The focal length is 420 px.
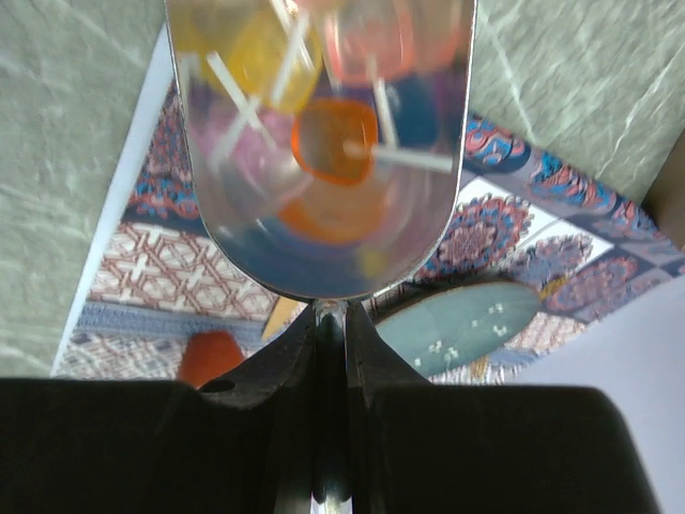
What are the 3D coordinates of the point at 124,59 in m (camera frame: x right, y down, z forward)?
(-0.094, -0.081, 0.173)

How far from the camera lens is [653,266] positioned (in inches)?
18.97

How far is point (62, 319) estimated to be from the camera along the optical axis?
0.297m

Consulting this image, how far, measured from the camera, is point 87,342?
32.6cm

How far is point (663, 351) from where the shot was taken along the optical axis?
21.62 inches

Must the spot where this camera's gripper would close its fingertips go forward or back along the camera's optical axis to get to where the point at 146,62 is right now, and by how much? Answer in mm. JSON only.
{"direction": "forward", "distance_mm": 26}

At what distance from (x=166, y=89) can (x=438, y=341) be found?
387mm

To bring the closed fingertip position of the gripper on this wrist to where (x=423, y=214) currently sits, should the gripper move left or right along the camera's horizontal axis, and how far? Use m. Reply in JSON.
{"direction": "right", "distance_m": 0.025}

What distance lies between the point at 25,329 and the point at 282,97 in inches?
11.86

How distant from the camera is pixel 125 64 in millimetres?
174

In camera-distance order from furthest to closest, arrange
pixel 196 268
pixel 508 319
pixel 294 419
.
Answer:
1. pixel 508 319
2. pixel 196 268
3. pixel 294 419

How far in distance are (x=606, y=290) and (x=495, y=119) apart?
1.203 ft

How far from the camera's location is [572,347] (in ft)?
2.092

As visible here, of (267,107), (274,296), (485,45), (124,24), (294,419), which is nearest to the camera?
(294,419)

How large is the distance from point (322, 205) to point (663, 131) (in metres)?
0.305

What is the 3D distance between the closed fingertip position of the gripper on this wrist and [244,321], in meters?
0.228

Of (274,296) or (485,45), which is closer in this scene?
(485,45)

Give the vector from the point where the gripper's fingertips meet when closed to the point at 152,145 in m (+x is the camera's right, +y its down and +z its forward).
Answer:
(-0.091, -0.072, 0.055)

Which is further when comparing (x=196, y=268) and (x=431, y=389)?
(x=196, y=268)

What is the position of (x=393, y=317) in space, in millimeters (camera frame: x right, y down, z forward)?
(38, 56, 382)

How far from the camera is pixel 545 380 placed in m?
0.656

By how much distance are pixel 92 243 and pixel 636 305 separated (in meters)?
0.644

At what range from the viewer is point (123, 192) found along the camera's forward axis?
0.222 m

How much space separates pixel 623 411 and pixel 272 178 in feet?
2.121

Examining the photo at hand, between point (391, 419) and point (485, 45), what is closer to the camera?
point (391, 419)

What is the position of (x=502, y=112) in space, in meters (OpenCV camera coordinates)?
(0.089, -0.084, 0.247)

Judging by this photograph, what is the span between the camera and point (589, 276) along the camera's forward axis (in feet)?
1.524
